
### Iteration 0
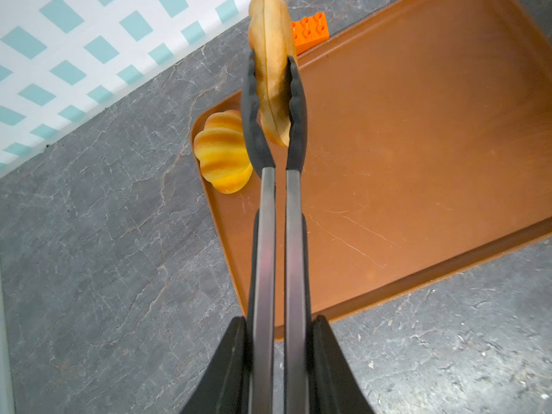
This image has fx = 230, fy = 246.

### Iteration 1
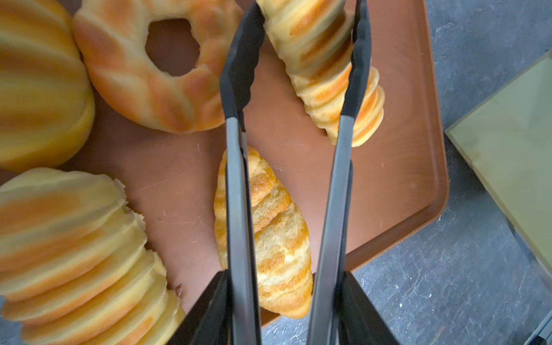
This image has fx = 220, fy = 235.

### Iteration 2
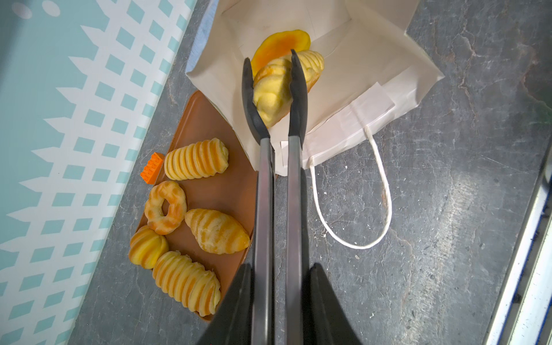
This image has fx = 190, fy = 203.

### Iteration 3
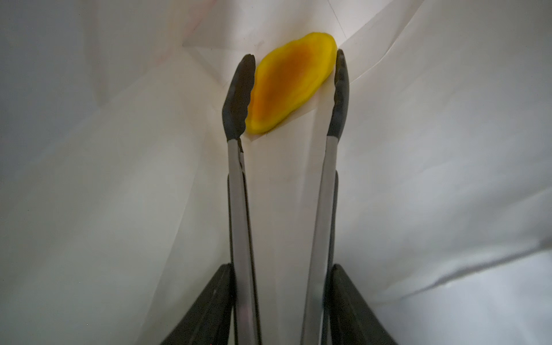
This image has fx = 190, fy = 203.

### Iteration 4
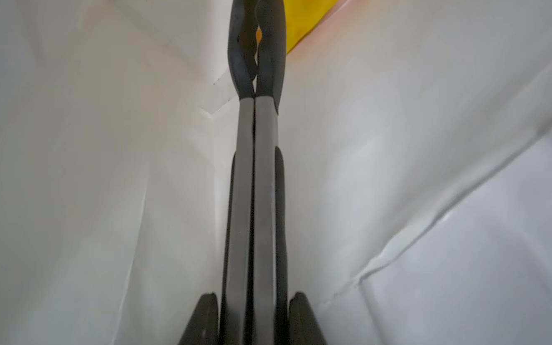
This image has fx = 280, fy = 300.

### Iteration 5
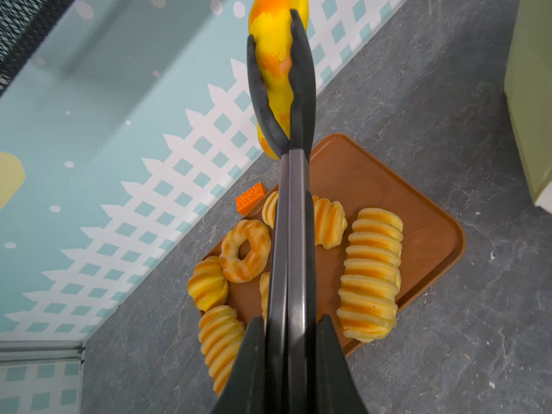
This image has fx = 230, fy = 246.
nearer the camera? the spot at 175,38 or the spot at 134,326 That's the spot at 175,38.
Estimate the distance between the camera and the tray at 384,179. The depth is 33.1 centimetres.
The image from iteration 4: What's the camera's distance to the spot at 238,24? Somewhere near 11.0 centimetres.
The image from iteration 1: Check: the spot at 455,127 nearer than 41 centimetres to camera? Yes.
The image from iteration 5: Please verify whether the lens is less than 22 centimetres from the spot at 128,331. No.
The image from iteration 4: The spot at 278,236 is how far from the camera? I'd estimate 9.5 centimetres.
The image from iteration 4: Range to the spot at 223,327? 8.1 centimetres, roughly.
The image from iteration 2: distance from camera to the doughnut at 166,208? It's 42.9 centimetres away.
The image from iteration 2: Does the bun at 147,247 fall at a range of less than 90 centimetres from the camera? Yes.
